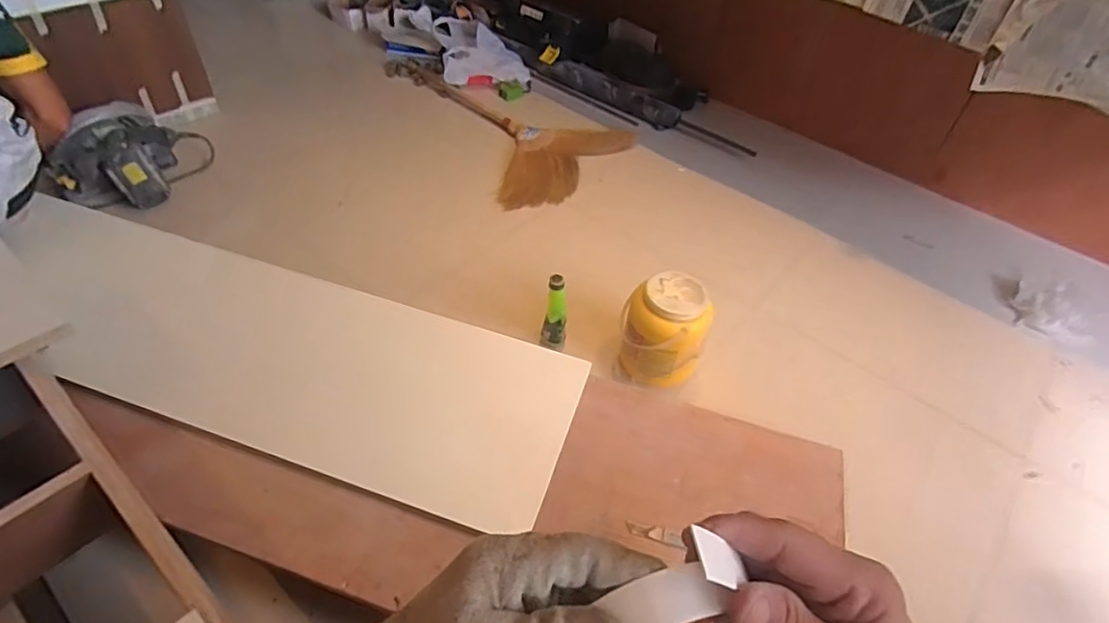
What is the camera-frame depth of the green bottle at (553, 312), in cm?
125.1
